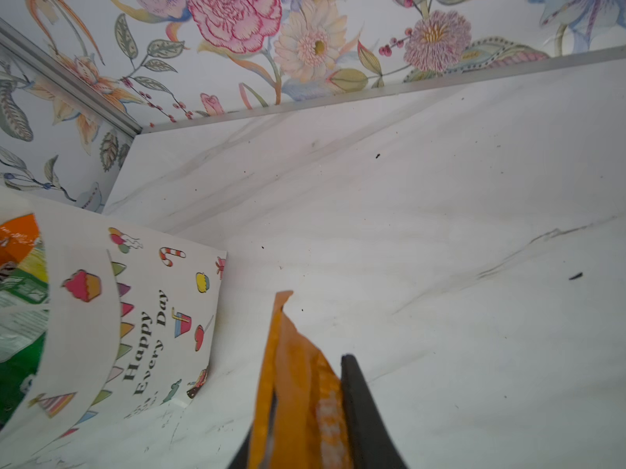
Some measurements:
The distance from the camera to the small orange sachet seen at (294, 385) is 2.8 inches.
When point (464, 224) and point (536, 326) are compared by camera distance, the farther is point (464, 224).
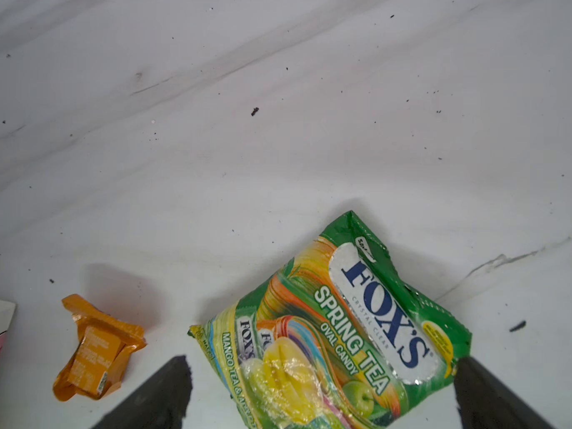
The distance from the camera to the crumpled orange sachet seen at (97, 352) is 8.9 inches.
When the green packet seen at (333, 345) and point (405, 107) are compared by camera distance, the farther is point (405, 107).
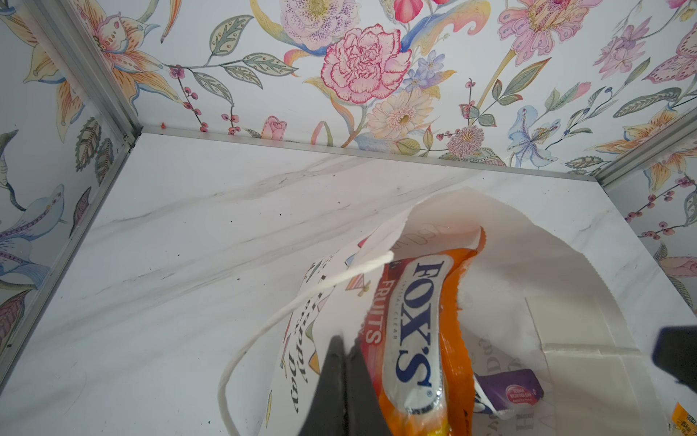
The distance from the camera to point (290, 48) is 15.8 inches.
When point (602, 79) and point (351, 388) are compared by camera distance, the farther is point (602, 79).
